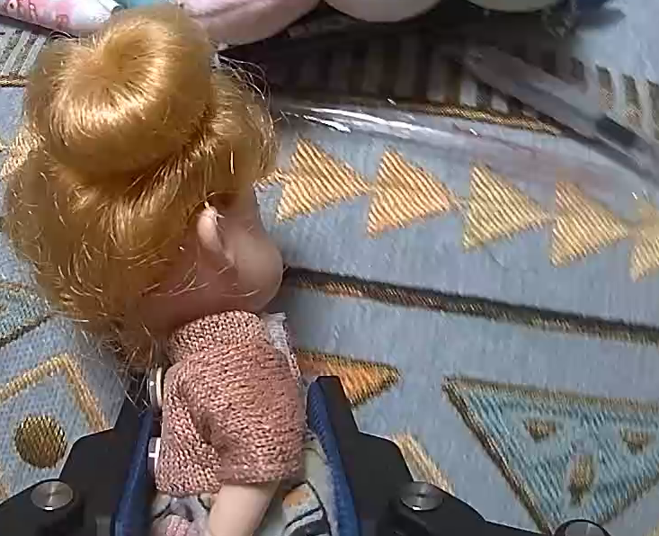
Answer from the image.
What's the distance from my viewpoint to the spot at pixel x=553, y=404, in m? No need to be exact. Tell me briefly.
Looks like 0.14 m.
If I drew a straight line from the spot at pixel x=362, y=496 to the spot at pixel x=515, y=285, how long would it be, in m? No need to be exact. Tell me briefly.
roughly 0.08 m
How much distance lies between the spot at pixel x=577, y=179 and the spot at pixel x=553, y=404, point to point, in m? No need to be exact. Tell me briefly.
Around 0.07 m.
When you look at this photo, can you tell me which of the two, the spot at pixel x=362, y=496 or the spot at pixel x=487, y=146, is positioned farther away from the camera that took it? Tell me briefly.
That would be the spot at pixel x=487, y=146.
